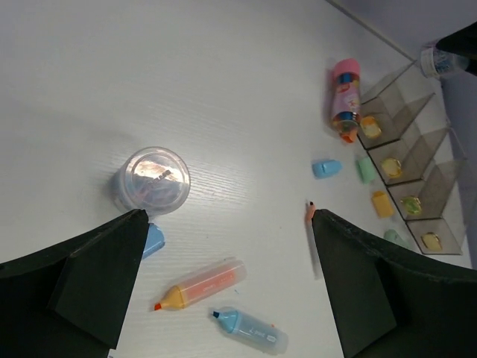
[request] if the hand moves 6 centimetres straight ahead, does it still fall short of the orange marker @ x=203, y=283
Yes or no?
[reply] No.
[request] does the blue marker @ x=256, y=333 fall within 50 centimetres of gripper tips
Yes or no?
[reply] Yes.
[request] How far apart sideways are the gripper tips and the orange marker @ x=203, y=283, and in what direction? Answer in a sentence.
[reply] The TCP must translate sideways to align with the orange marker @ x=203, y=283, by 3.2 centimetres to the left.
